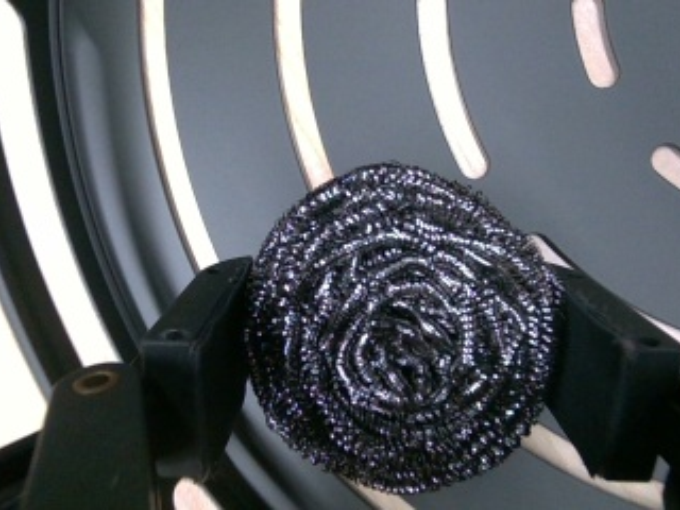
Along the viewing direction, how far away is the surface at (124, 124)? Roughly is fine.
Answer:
14 cm.
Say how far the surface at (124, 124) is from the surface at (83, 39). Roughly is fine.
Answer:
3 cm.
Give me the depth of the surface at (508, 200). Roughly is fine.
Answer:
13 cm.
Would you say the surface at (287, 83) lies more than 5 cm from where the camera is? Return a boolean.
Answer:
True
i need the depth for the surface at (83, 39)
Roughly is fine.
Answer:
14 cm.
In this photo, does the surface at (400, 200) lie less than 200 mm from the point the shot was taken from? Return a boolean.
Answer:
True
